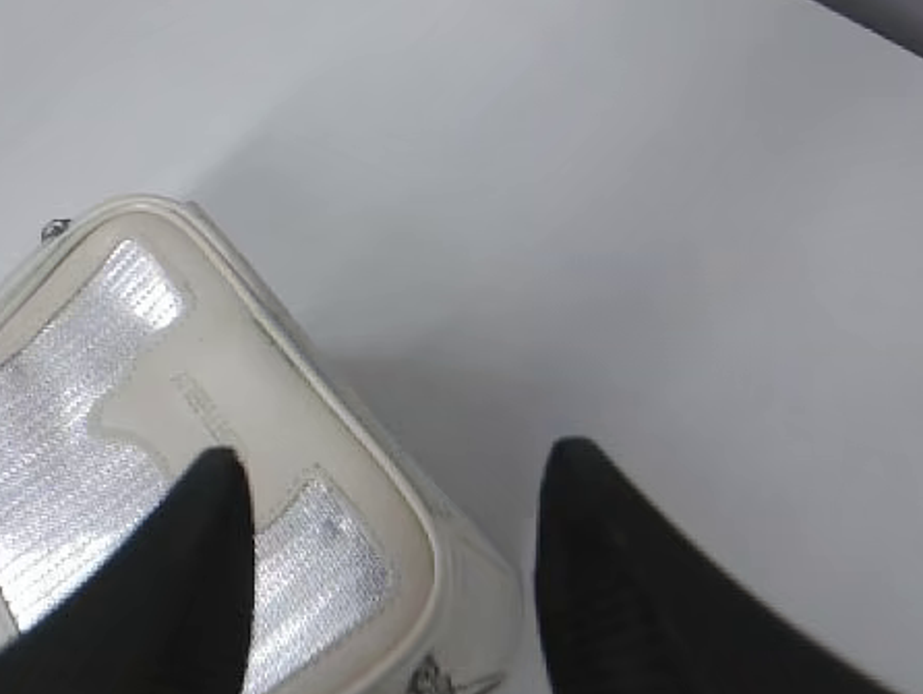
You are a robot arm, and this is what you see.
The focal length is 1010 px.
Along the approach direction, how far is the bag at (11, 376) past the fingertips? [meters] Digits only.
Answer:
0.184
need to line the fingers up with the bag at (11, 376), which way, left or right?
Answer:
left
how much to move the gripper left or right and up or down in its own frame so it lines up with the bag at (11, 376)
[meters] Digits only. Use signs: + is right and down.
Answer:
-0.116, 0.075
